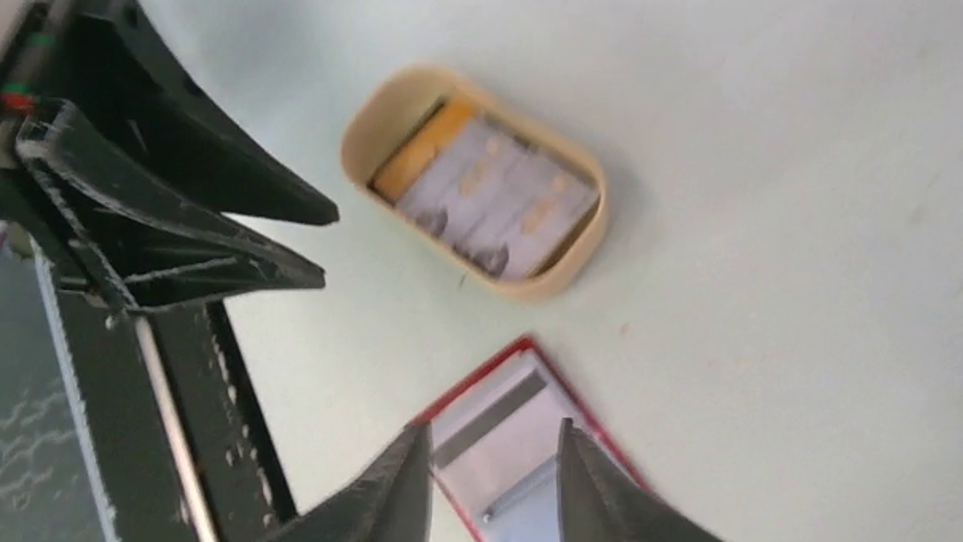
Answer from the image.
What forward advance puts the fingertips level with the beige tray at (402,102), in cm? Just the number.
36.9
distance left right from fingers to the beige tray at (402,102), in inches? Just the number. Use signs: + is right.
-2.6
